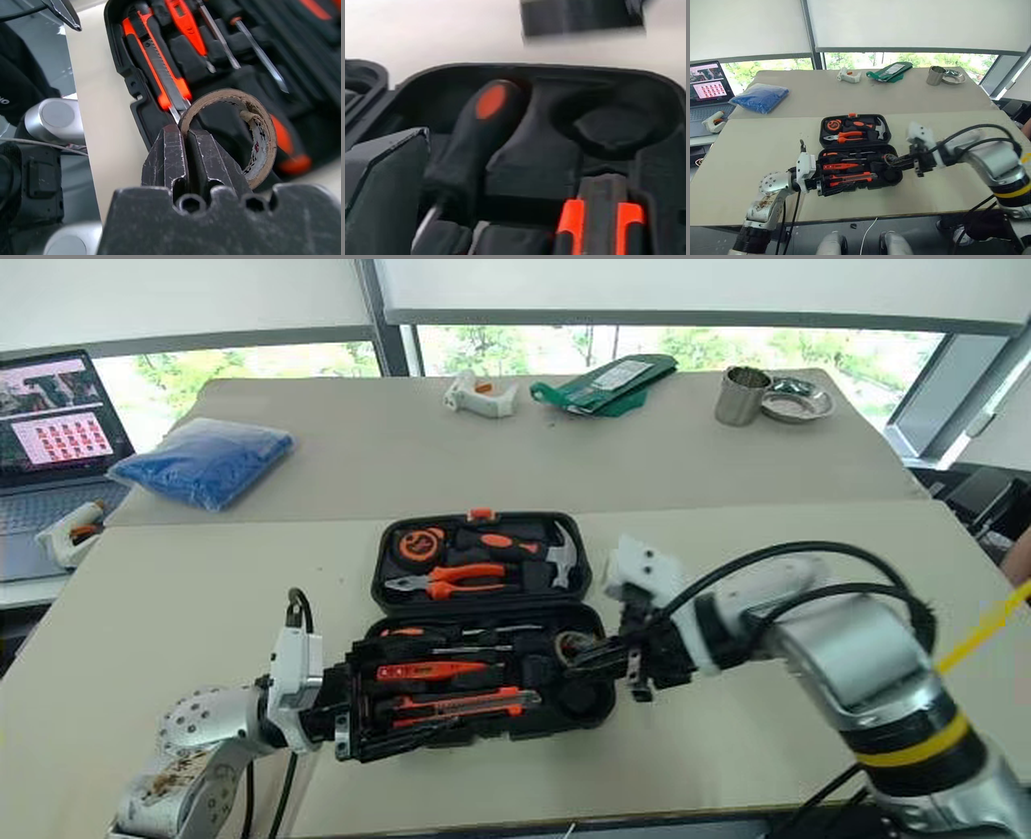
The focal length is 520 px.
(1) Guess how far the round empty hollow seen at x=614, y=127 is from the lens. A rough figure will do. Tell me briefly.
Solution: Somewhere near 9 inches.
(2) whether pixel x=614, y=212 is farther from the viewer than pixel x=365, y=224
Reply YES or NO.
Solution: YES
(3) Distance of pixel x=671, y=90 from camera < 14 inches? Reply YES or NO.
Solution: YES
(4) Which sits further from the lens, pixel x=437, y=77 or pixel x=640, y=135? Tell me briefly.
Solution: Pixel x=437, y=77.
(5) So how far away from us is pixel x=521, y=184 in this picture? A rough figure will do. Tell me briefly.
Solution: Around 8 inches.
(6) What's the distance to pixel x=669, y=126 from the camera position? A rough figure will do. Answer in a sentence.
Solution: I'd estimate 9 inches.
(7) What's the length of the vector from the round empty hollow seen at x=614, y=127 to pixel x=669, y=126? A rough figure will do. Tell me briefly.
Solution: Straight line: 1 inch.
